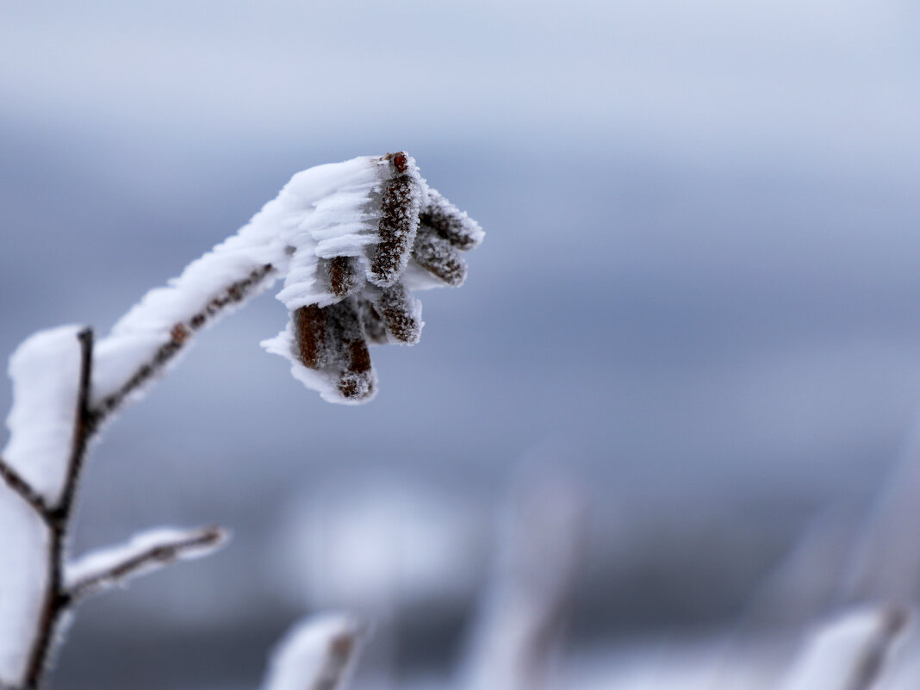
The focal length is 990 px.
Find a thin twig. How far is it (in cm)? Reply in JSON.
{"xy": [180, 340], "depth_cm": 16.9}
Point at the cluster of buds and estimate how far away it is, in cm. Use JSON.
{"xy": [374, 284], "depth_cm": 16.7}
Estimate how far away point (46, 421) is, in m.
0.169
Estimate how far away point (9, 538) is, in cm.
17.2
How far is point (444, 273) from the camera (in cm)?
16.8
